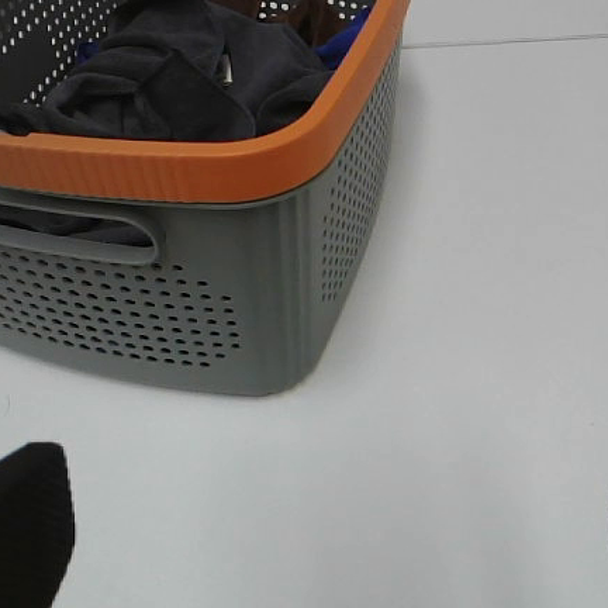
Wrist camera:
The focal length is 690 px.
- Robot, is the towel at [179, 69] under 83 cm from your finger tips? Return a boolean.
= True
- Robot, is the grey basket at [179, 171] under 30 cm from your finger tips? Return a boolean.
= True
